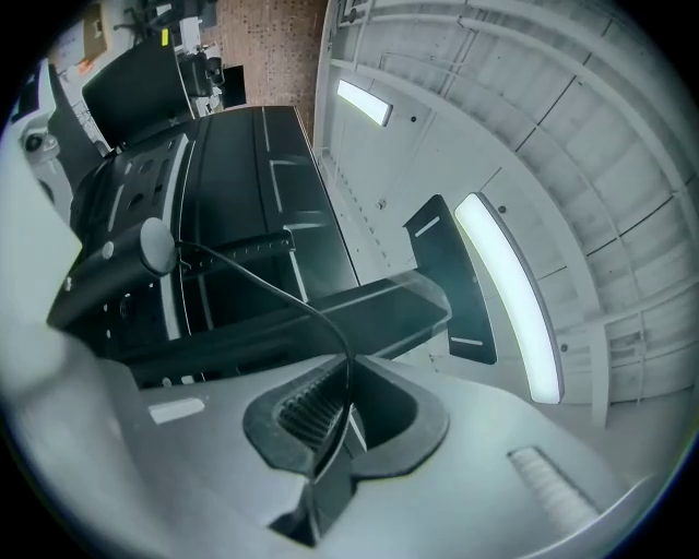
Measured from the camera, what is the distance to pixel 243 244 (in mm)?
186

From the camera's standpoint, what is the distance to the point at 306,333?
0.127 metres

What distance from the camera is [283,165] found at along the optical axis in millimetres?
278

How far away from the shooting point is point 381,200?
201.4 cm

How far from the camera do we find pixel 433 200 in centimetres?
21.4

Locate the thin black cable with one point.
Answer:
(272, 285)

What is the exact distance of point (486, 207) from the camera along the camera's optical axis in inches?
24.07

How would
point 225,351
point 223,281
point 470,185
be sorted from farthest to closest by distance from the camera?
point 470,185 > point 223,281 > point 225,351

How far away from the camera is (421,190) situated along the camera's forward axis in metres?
1.400

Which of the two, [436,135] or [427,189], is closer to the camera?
[436,135]

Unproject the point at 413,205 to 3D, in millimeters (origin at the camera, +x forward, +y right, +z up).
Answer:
(1559, 621, 723)

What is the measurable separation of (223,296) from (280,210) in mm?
162

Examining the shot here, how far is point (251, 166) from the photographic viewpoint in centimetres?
24.6

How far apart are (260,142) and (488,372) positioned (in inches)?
81.81

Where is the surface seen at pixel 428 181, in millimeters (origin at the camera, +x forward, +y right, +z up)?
(1279, 677, 845)

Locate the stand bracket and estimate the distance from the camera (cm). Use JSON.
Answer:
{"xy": [272, 328], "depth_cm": 12.1}

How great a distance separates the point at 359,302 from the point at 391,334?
4.1 cm

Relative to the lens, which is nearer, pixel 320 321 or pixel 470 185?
pixel 320 321

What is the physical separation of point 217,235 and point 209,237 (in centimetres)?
1.3
